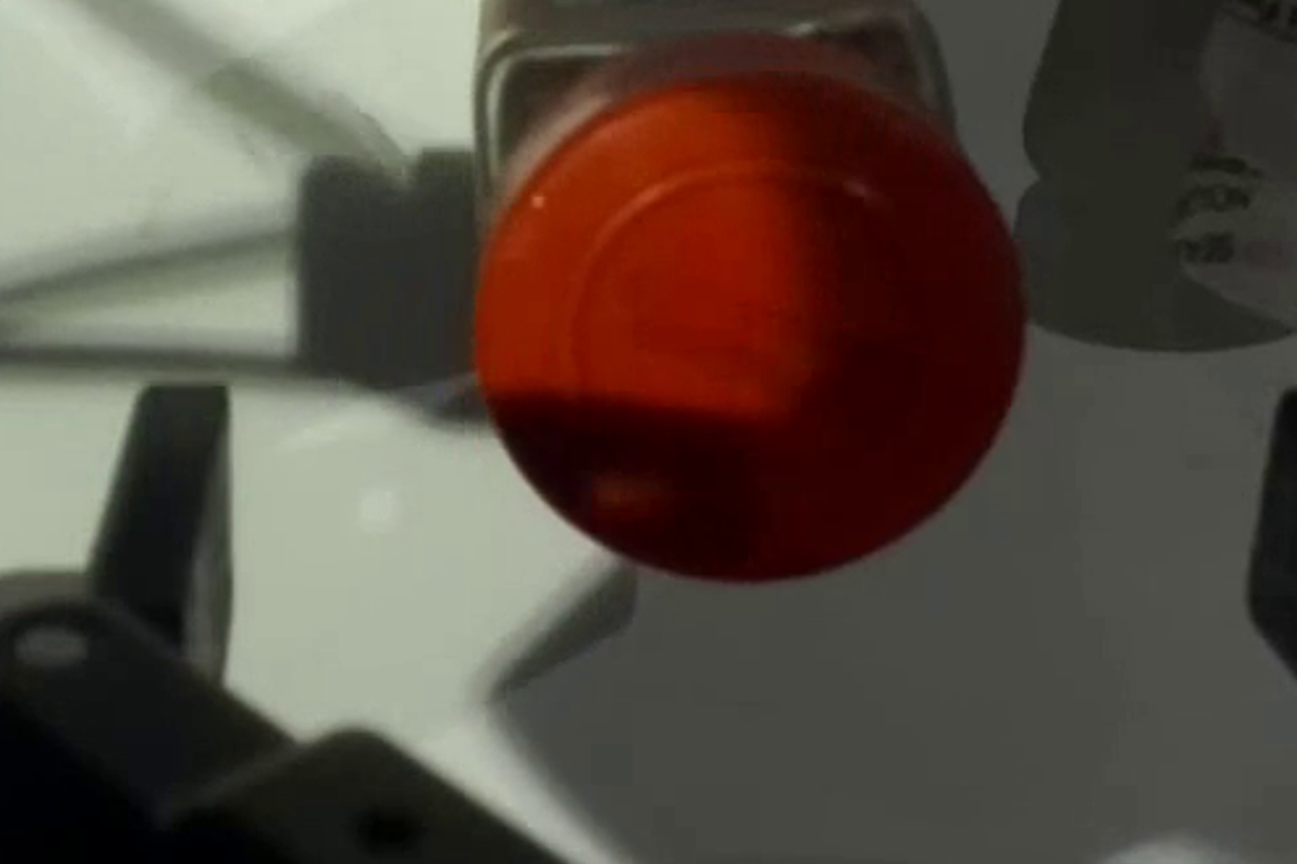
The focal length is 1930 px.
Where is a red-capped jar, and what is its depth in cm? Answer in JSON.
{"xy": [749, 290], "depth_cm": 15.3}
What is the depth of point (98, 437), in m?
0.282
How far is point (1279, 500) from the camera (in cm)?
15.8
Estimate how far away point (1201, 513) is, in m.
0.273
